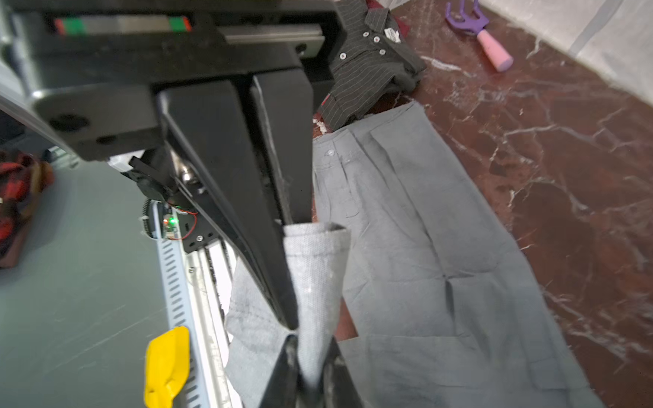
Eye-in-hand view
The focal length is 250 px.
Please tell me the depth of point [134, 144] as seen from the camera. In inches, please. 3.8 in
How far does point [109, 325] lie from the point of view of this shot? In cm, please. 38.2 cm
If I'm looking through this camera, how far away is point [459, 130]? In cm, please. 47.1 cm
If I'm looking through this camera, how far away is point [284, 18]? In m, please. 0.089 m
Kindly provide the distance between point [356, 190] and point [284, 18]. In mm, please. 339 mm
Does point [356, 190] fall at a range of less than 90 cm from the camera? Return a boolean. true
